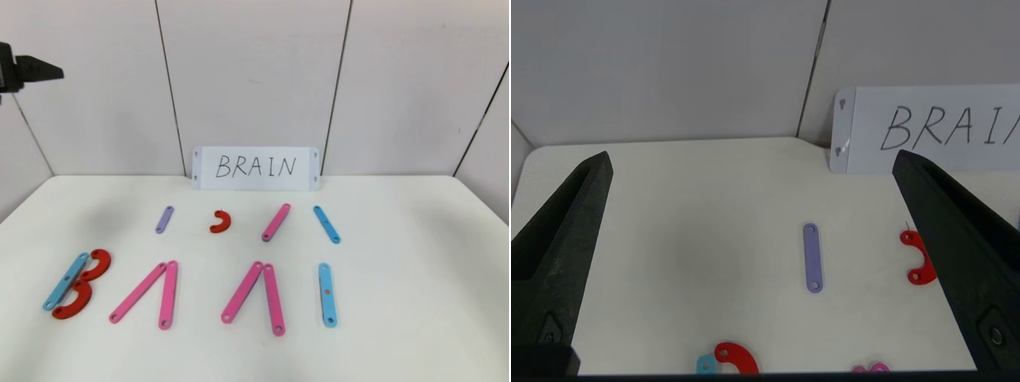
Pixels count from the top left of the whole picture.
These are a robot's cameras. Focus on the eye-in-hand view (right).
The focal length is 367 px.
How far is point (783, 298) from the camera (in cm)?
43.5
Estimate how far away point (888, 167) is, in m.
0.517
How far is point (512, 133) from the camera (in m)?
0.515
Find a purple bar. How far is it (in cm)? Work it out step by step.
Pixel: (812, 256)
Edge pixels: (811, 223), (815, 292)
Size in the image = √((815 − 811)² + (292 − 223)²) = 69 px
Physical size ≈ 8.8 cm
Depth = focal length × physical size ÷ size in the image = 367 × 8.8 ÷ 69 = 46.8 cm
